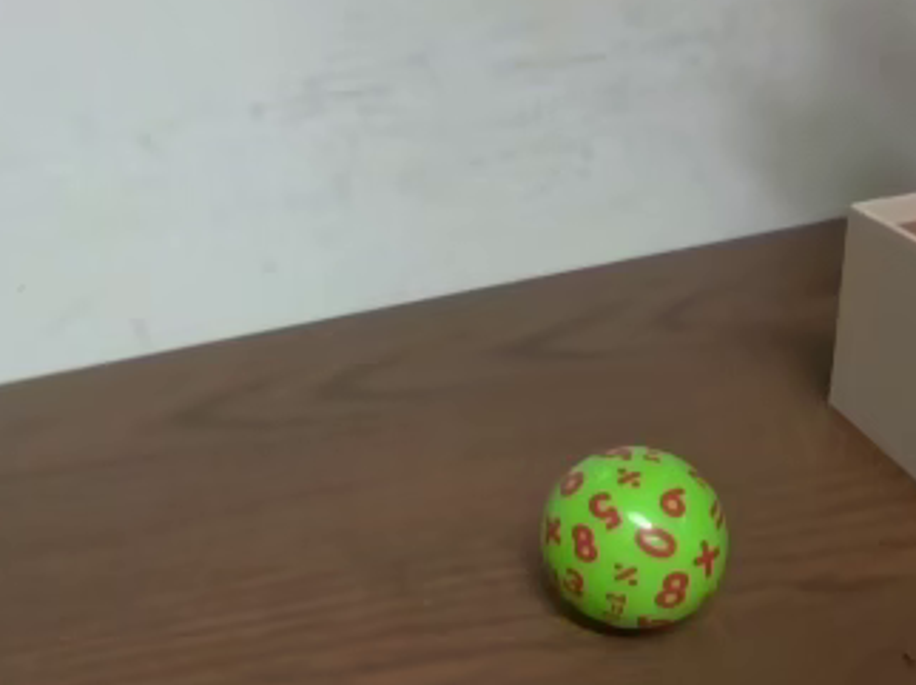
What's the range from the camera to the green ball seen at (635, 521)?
About 0.309 meters from the camera.
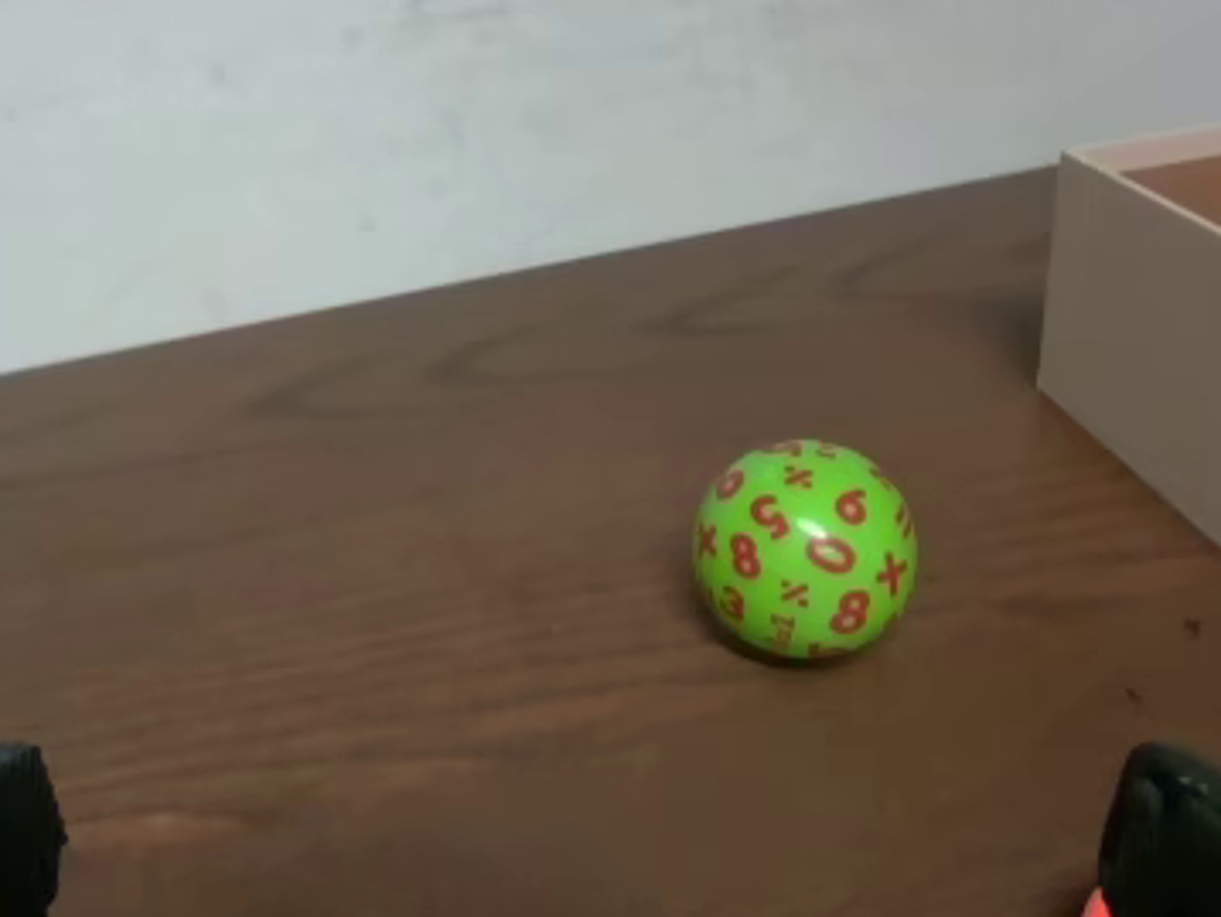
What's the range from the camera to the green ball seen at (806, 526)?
About 0.309 meters from the camera.
